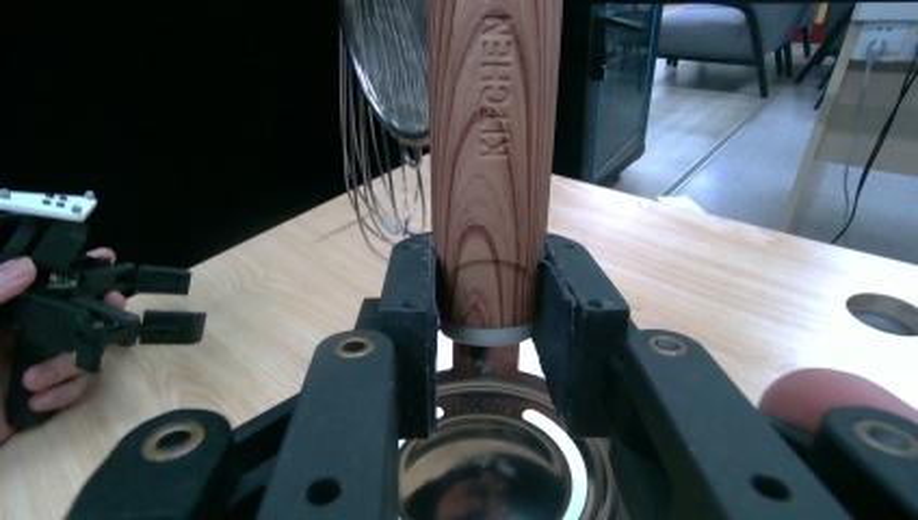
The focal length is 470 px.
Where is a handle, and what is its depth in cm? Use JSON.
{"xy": [494, 163], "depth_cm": 9.0}
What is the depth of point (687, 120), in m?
2.419
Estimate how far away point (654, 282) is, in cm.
40.7
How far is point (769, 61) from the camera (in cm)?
289.5
